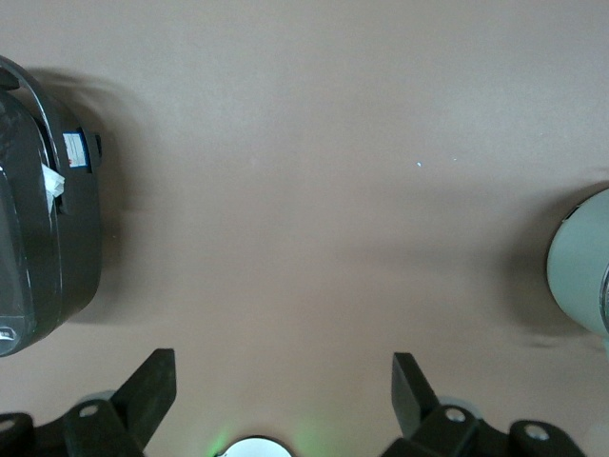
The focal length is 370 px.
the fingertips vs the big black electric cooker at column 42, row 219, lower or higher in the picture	lower
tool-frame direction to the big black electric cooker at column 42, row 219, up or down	up
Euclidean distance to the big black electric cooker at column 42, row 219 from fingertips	16.4 in
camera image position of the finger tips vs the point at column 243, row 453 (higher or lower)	higher
